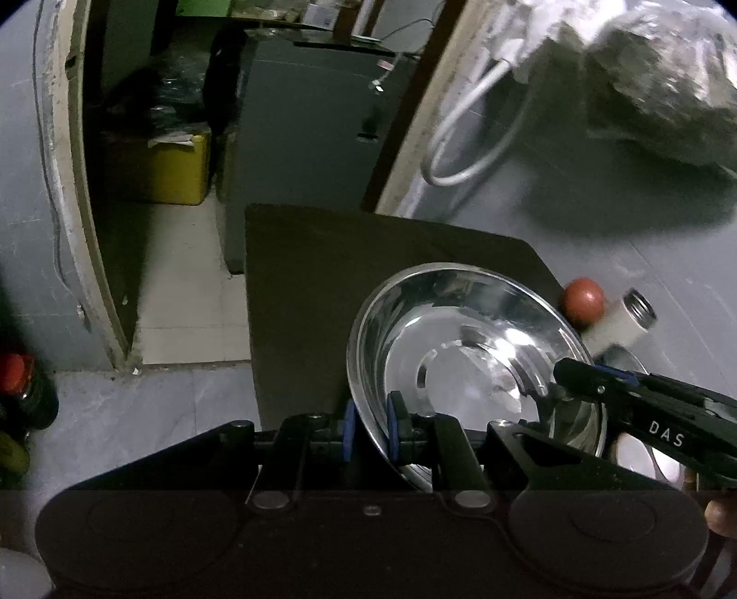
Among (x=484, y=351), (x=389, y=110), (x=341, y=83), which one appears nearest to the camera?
(x=484, y=351)

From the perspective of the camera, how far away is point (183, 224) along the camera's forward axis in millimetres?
1328

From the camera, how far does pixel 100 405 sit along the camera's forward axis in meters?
0.769

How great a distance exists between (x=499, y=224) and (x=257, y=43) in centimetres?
74.2

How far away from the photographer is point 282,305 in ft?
0.961

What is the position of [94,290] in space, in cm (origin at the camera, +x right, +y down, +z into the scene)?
(-67.0, -6.6, 63.0)

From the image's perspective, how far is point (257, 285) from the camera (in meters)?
0.298

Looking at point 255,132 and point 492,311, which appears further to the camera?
point 255,132

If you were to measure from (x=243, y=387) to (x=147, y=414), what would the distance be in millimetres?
319

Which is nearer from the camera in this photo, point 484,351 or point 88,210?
point 484,351

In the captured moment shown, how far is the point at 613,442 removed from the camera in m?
0.280

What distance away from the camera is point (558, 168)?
0.490m

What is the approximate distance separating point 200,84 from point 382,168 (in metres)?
1.007

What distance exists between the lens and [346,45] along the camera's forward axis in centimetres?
70.8

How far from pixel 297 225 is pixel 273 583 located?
36.9cm

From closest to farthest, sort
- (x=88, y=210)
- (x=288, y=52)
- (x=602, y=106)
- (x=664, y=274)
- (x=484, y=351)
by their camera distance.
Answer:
1. (x=484, y=351)
2. (x=602, y=106)
3. (x=664, y=274)
4. (x=88, y=210)
5. (x=288, y=52)

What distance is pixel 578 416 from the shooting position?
0.164m

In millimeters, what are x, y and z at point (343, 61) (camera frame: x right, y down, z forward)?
(-73, -667, 712)

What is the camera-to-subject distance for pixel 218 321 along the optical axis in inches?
43.43

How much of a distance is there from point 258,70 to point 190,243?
83.0 centimetres

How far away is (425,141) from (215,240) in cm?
104.6

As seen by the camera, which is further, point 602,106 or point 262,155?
point 262,155

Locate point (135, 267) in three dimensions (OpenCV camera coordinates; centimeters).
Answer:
(-92.5, -19.9, 110.5)
